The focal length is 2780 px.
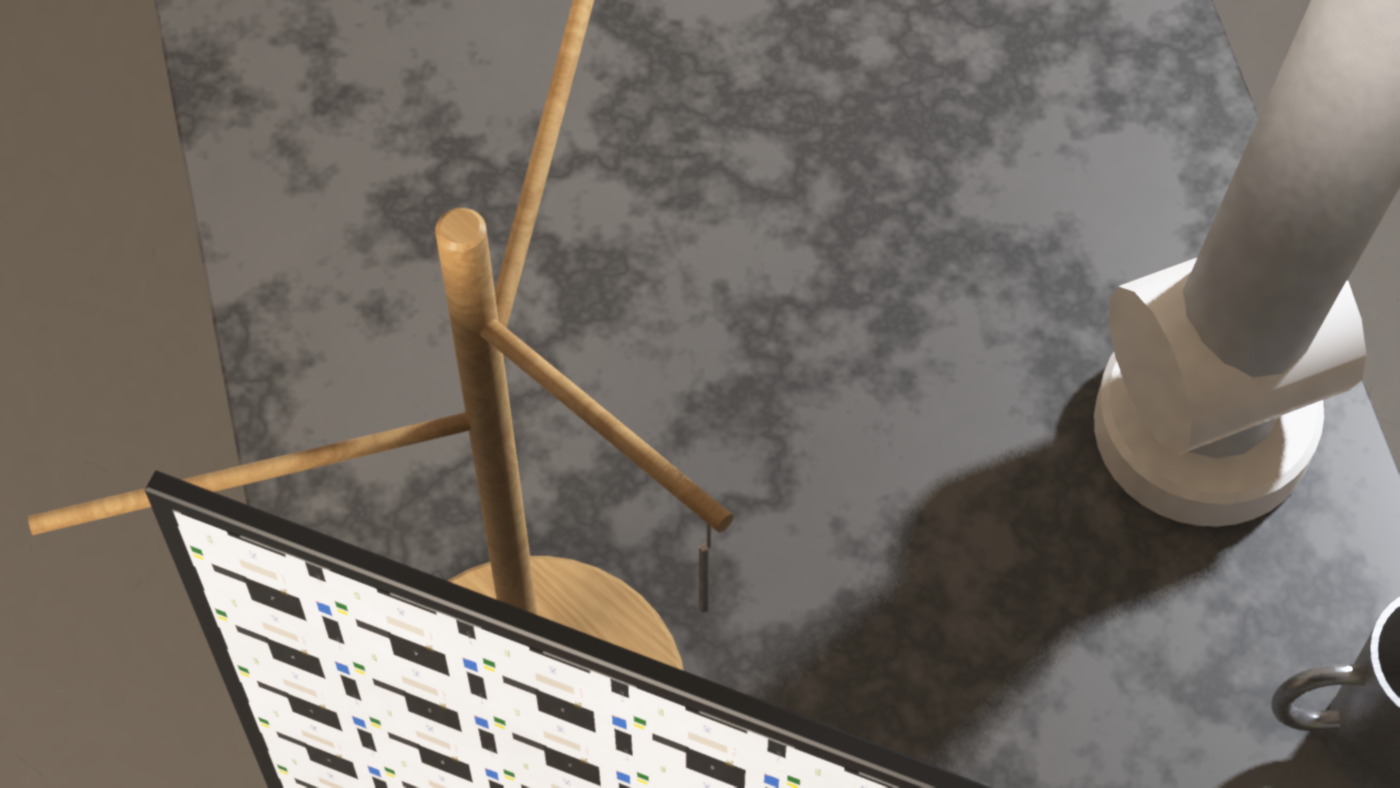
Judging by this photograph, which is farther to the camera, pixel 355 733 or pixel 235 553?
pixel 355 733

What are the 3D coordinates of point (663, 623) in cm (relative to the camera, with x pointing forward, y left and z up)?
(138.1, 1.8, -11.4)

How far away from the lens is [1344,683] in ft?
4.221

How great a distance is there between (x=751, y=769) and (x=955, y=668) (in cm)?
48.6

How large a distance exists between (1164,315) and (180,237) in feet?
4.202

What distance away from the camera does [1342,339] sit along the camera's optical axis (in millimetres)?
1322

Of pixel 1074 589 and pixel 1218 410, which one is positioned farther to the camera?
pixel 1074 589

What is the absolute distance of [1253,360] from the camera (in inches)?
51.10

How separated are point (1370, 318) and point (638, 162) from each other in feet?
3.413

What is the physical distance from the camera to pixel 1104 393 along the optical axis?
1416 mm

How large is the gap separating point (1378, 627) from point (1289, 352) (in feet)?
0.438

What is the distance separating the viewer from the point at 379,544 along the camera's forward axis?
4.637 feet

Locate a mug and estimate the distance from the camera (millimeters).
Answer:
(1356, 707), 1308 millimeters

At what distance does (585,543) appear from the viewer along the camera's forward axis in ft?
4.637

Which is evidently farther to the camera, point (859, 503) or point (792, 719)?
point (859, 503)

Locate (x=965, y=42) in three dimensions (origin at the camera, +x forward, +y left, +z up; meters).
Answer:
(1.555, -0.149, 0.197)

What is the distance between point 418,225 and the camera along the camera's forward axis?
150.0 centimetres

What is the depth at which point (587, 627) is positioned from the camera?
137.7cm
